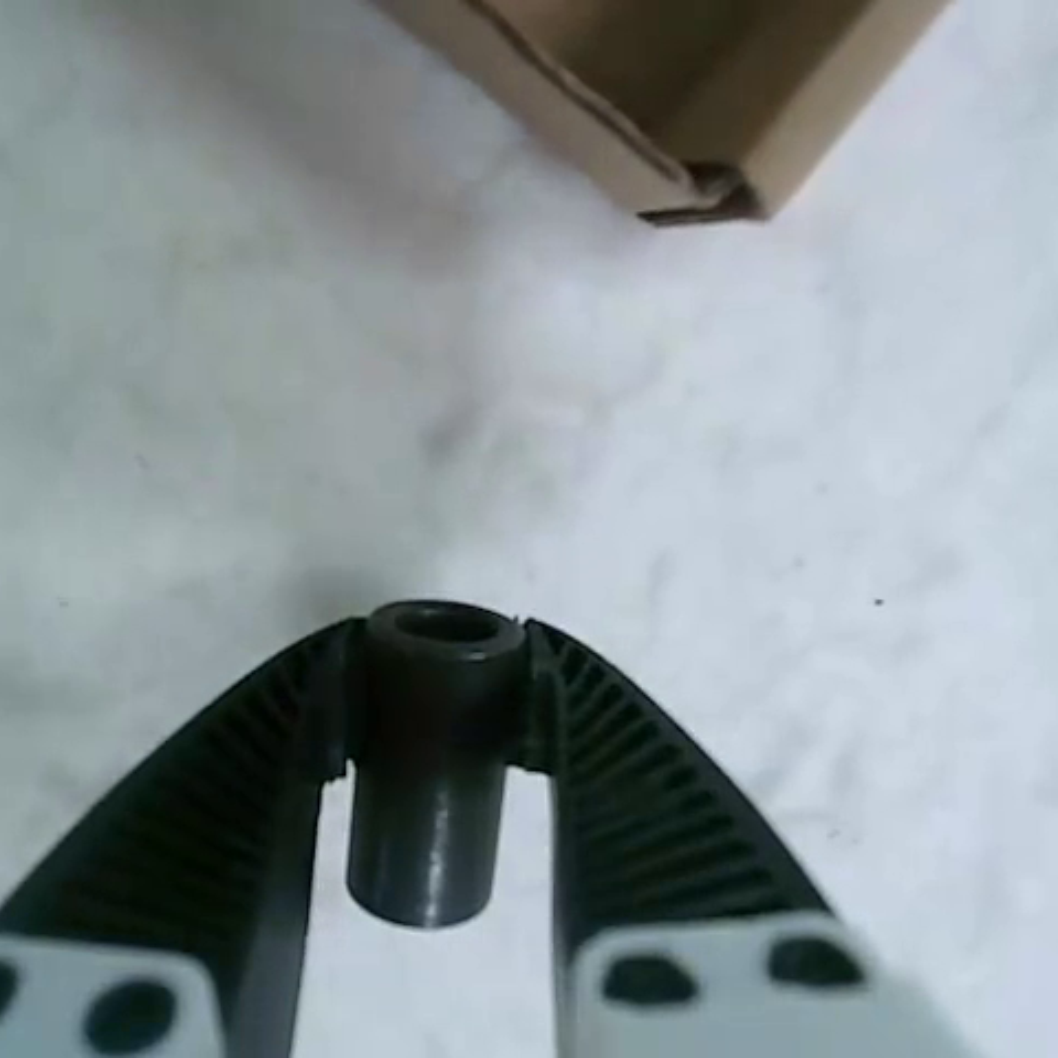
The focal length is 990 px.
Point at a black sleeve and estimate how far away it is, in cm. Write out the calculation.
Position in the image: (430, 823)
Edge pixels: (428, 929), (443, 603)
Size in the image = √((443 - 428)² + (929 - 603)²) = 326 px
True size ≈ 4.0 cm
Depth = focal length · true size / size in the image = 990 · 4.0 / 326 = 12.1 cm
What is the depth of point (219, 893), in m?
0.087
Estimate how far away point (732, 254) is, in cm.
13.9
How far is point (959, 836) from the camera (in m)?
0.161
